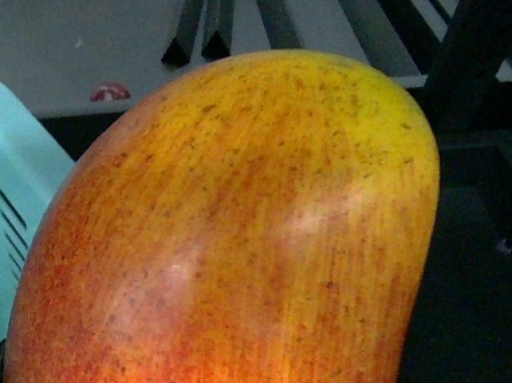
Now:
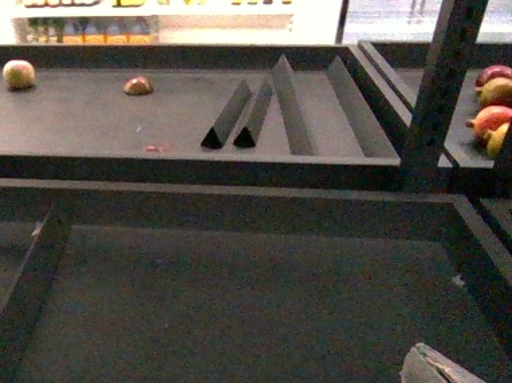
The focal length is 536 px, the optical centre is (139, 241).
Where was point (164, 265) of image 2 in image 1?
hidden
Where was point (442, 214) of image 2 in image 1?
[483, 159]
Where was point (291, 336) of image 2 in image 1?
hidden
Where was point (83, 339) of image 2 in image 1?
out of view
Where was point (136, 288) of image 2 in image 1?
hidden
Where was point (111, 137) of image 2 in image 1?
[46, 60]
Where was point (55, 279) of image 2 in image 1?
hidden
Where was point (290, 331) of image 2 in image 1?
hidden
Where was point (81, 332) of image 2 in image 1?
out of view
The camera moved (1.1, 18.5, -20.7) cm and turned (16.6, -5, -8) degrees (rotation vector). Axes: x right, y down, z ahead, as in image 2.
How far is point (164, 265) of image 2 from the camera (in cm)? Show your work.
Match in image 1: hidden, so can't triangulate
Depth ≈ 79.9 cm
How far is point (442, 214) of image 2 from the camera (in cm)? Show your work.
Match in image 1: (483, 159)
Lens distortion: small
Corrected for the turn = (483, 159) rotated by (-16.6, 5, 8) degrees = (555, 371)
Parallax in y = 371 − 214 = 157 px
Pixels from centre = 371 − 241 = 130 px
Depth = (focal length × move down − pixels from centre × move ahead) / parallax = (536 × 18.5 − 130 × (-20.7)) / 157 = (9916 − (-2691)) / 157 = 12607 / 157 = 80.3 cm
